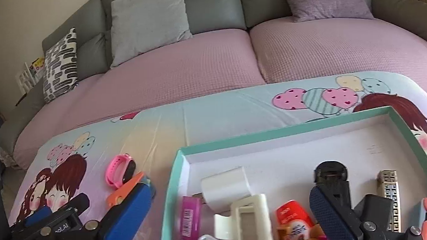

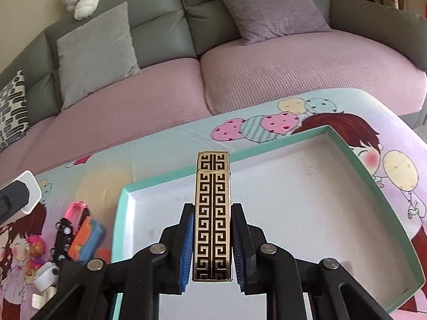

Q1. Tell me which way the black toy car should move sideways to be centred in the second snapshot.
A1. right

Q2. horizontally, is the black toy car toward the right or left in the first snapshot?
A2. right

